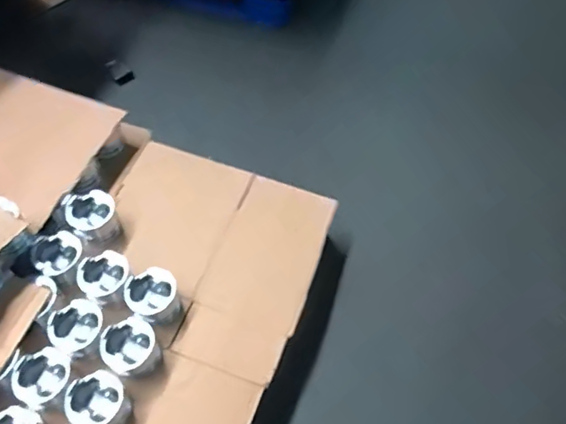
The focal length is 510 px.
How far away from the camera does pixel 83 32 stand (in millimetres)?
1902

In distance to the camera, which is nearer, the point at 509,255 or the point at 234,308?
the point at 234,308

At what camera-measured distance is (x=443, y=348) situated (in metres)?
2.129

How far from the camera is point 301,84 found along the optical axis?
2.123 meters

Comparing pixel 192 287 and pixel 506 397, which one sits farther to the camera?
pixel 506 397

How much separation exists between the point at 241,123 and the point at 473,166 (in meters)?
1.031

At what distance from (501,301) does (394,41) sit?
120.6 centimetres

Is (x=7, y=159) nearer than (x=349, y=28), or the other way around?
(x=7, y=159)

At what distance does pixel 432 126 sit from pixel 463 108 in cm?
15.3

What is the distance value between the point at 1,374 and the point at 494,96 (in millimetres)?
2070

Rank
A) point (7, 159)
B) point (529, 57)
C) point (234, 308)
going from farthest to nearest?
point (529, 57)
point (7, 159)
point (234, 308)

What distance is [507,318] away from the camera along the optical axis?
2051 millimetres

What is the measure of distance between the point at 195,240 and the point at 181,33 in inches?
37.34

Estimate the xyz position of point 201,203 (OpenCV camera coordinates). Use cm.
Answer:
(-22.5, -2.3, 142.1)

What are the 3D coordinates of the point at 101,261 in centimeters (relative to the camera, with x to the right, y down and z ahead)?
(-43.4, 11.9, 123.0)

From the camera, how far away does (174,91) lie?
1971 millimetres

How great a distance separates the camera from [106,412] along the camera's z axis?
3.587 feet

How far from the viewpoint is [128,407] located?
3.578 feet

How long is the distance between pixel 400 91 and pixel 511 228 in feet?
2.487

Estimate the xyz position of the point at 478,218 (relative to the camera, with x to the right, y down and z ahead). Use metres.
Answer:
(0.843, 0.026, 2.214)

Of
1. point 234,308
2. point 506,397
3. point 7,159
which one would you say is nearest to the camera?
point 234,308

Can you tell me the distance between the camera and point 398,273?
2.258 meters

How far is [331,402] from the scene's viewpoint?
6.868 ft
